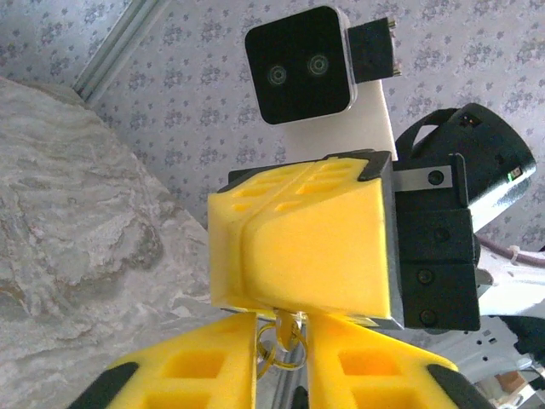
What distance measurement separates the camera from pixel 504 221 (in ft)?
2.159

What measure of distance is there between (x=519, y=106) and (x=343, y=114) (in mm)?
639

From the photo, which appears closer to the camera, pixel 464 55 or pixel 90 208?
pixel 90 208

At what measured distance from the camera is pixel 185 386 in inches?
2.30

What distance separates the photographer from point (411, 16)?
614 millimetres

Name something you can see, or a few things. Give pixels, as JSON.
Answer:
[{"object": "small brassy key", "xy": [297, 328]}]

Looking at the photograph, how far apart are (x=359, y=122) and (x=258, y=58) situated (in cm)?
5.2

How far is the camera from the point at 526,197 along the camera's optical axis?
25.26 inches

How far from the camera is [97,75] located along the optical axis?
0.736 m

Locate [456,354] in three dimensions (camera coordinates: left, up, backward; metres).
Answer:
(-0.220, -0.182, -0.405)

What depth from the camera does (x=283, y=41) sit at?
0.135 meters

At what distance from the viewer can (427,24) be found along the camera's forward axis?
0.612m

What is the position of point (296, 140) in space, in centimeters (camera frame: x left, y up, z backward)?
(-1.0, 3.1, -16.0)

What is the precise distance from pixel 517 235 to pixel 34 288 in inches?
31.70

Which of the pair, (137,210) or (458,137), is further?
(137,210)

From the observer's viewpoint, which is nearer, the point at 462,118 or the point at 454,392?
the point at 454,392

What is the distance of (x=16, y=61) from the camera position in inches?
22.90

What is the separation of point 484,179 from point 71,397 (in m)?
0.401
